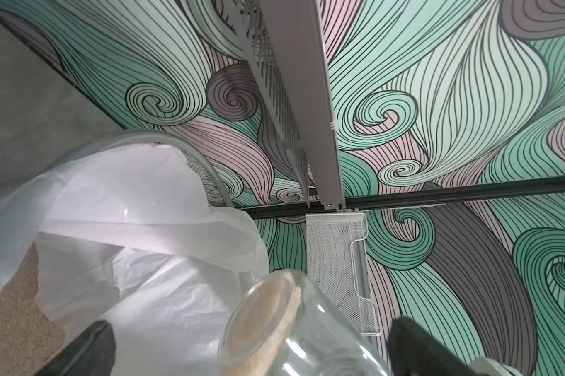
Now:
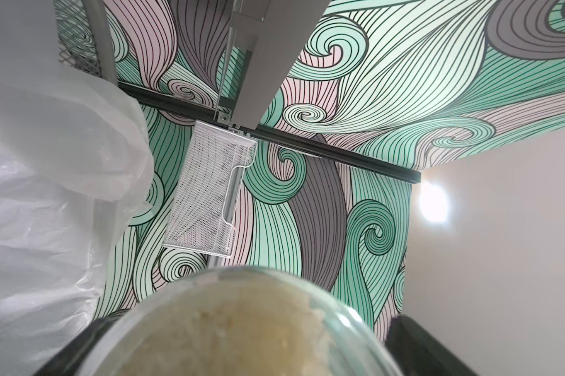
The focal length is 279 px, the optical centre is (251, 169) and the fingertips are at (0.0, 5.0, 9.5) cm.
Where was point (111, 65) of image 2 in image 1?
[228, 198]
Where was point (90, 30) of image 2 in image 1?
[215, 185]
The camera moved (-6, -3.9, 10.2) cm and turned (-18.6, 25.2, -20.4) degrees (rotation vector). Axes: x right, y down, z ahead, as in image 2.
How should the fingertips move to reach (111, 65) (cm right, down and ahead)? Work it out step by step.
Match in image 1: (228, 198)
Lens distortion: small, but non-square pixels can throw off triangulation
Depth by eye ≈ 13.6 cm
Right of the camera ≈ -6.8 cm
Down from the camera ≈ -4.8 cm
Offset = (right, down, depth) − fingertips = (-6.8, -4.8, 13.6) − (0.0, 5.0, 9.5) = (-6.8, -9.8, 4.1) cm
If I closed now, would that point be between the fingertips? no
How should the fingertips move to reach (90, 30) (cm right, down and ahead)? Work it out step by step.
Match in image 1: (215, 185)
Lens distortion: small, but non-square pixels can throw off triangulation
Depth by eye ≈ 11.9 cm
Right of the camera ≈ -6.9 cm
Down from the camera ≈ -5.6 cm
Offset = (right, down, depth) − fingertips = (-6.9, -5.6, 11.9) − (0.0, 5.0, 9.5) = (-6.9, -10.6, 2.4) cm
If I closed now, would that point be between the fingertips? no
